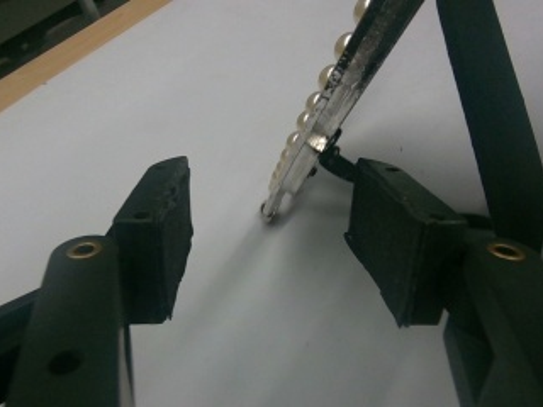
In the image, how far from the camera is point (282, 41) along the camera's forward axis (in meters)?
0.307

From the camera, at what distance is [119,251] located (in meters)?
0.078

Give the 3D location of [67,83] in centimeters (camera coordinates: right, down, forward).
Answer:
(-17.4, -10.2, 30.1)

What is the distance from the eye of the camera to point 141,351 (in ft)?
0.509

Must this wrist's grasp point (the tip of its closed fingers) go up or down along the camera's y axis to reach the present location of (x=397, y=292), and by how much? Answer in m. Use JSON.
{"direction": "down", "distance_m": 0.026}

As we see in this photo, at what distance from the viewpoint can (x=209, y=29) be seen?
1.095 feet

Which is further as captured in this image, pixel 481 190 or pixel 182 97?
pixel 182 97

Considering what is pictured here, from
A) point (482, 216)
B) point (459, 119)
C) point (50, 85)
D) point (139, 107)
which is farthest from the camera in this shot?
point (50, 85)

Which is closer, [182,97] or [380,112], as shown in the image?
[380,112]

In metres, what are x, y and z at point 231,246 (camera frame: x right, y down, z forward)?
(-0.020, 0.022, 0.185)

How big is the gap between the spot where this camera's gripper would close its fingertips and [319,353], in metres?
0.081

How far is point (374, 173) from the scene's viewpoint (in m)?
0.104

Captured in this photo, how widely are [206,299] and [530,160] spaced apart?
0.444 feet

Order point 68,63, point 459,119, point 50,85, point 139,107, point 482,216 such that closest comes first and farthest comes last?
point 482,216 < point 459,119 < point 139,107 < point 50,85 < point 68,63

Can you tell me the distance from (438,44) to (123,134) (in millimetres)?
240

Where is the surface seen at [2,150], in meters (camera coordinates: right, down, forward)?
(-0.196, -0.039, 0.254)

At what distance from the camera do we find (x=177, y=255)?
0.094 m

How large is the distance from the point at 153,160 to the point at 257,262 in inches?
4.02

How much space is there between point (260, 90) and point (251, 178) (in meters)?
0.085

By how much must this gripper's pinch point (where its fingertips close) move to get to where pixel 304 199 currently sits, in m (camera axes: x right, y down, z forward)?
(0.020, 0.002, 0.092)

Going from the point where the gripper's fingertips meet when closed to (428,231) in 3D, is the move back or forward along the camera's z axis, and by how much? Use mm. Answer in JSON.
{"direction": "back", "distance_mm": 28}

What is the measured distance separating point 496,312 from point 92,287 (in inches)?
2.75

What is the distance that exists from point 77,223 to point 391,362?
0.576ft

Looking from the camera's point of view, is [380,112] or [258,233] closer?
[258,233]

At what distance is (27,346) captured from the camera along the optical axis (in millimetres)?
52

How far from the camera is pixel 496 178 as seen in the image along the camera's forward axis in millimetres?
125

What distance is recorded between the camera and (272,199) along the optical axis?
6.99 inches
